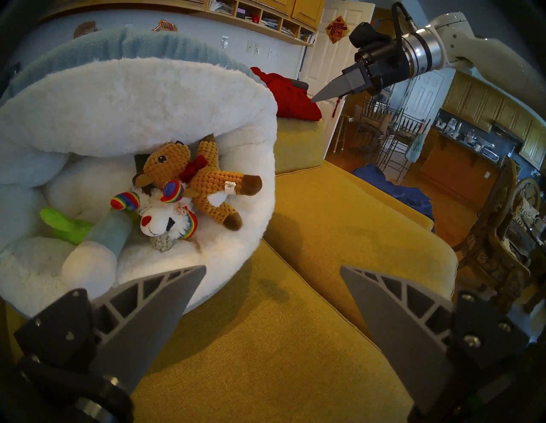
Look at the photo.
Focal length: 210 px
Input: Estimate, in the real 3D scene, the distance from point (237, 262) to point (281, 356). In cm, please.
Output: 15.2 cm
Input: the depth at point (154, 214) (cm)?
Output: 23.9 cm
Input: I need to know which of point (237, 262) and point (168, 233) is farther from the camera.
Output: point (237, 262)
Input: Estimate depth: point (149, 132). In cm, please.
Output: 24.1 cm
